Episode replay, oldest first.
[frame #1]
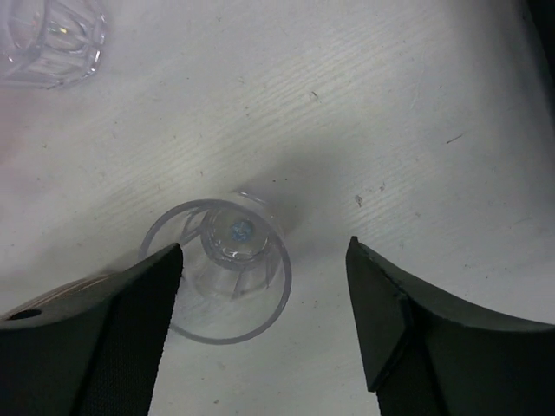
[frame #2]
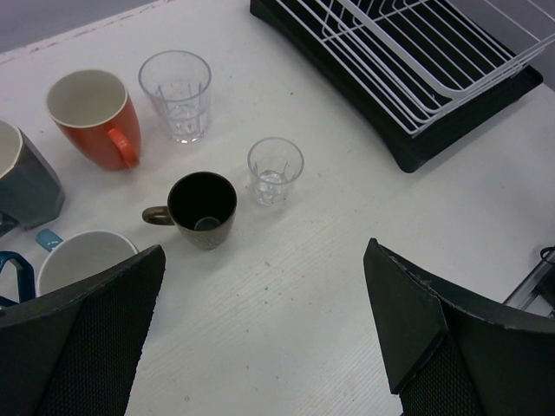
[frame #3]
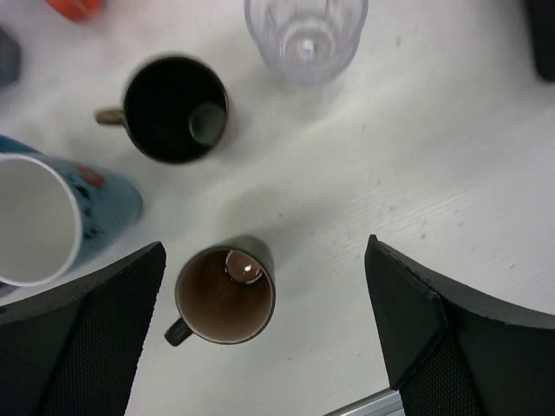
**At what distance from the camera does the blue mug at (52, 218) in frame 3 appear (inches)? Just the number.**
8.9

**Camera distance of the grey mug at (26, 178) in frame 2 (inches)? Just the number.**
12.6

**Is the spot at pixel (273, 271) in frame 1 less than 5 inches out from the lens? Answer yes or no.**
No

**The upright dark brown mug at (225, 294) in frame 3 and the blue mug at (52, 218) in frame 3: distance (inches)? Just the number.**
5.5

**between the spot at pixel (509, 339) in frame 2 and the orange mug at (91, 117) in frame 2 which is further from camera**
orange mug at (91, 117) in frame 2

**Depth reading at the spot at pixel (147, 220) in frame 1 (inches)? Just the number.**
8.2

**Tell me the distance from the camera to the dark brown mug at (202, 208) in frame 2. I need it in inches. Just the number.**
15.4

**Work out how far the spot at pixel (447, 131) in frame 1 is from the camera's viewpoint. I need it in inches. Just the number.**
7.3

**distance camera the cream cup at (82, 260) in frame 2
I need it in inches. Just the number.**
11.7

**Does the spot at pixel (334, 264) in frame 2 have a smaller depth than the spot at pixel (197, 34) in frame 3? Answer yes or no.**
No

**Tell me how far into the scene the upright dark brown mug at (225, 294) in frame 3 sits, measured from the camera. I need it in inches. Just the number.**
11.3

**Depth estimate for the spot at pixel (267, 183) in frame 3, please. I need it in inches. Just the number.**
12.0

